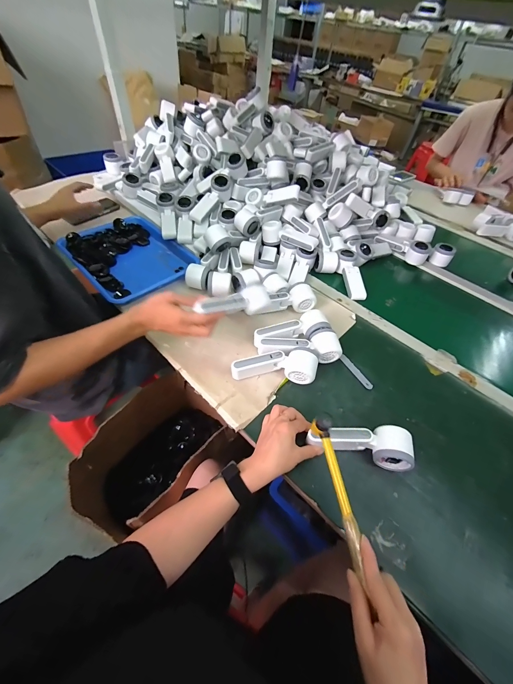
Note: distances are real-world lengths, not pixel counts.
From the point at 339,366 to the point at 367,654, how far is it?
0.401m

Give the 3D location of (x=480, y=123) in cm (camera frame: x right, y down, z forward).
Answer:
(100.6, -98.1, 121.9)

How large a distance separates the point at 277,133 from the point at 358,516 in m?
1.072

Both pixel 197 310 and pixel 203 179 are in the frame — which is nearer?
pixel 197 310

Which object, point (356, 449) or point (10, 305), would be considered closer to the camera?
point (10, 305)

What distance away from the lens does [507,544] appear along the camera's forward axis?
39.9 cm

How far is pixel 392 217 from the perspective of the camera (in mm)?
887

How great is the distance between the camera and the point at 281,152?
0.899 meters

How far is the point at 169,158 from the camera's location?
91.5 cm

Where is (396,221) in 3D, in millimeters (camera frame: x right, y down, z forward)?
(471, -405, 914)

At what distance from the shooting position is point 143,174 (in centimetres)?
90.5

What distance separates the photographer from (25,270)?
386 millimetres

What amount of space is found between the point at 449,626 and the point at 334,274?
711 millimetres

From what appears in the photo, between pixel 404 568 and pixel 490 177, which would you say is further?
pixel 490 177

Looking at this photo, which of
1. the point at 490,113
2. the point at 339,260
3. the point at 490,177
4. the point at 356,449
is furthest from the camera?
the point at 490,177

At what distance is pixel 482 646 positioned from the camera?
32.7cm

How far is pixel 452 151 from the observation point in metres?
1.335

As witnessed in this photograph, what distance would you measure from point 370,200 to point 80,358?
0.917 meters

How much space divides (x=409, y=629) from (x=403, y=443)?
0.226 meters

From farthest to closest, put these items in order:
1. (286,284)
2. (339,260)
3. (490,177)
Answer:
1. (490,177)
2. (339,260)
3. (286,284)

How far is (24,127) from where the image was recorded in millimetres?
1621

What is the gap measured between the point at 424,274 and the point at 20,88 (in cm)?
238.2

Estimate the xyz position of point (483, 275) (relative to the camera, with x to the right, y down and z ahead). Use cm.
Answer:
(78.0, -23.0, 92.9)
